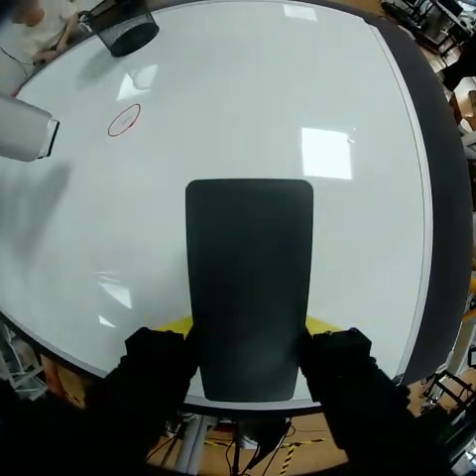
### Does the eraser at x=249, y=289 measure less than 0.04 m from side to side? (Y/N)
N

### For the log: distance between the eraser at x=249, y=289 and the red circle at x=122, y=121? Reply in plain English.
Around 0.222 m, point to point.

### How far away from the viewer does the eraser at x=249, y=289 sit? Reply in plain English.
I'd estimate 0.083 m.

